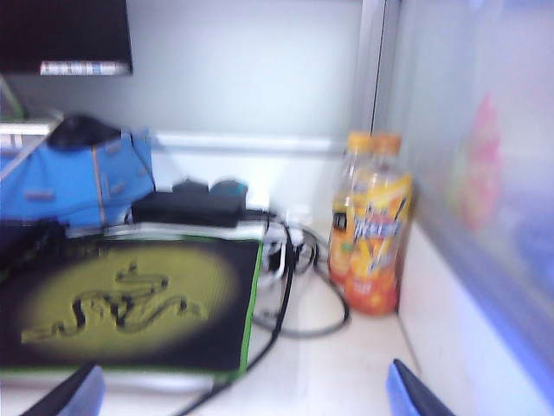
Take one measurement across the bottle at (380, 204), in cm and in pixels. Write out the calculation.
Actual size: about 21.8 cm
Edge pixels: (367, 313), (389, 134)
Apparent size = sqrt((389 - 367)^2 + (313 - 134)^2) = 180 px
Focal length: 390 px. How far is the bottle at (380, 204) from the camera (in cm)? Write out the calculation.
Depth = focal length * actual size / apparent size = 390 * 21.8 / 180 = 47.2 cm
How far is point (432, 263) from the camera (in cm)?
38.8
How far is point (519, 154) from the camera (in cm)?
27.1
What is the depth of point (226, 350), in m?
0.33
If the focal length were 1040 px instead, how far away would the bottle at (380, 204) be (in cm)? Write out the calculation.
Depth = focal length * actual size / apparent size = 1040 * 21.8 / 180 = 126.0 cm
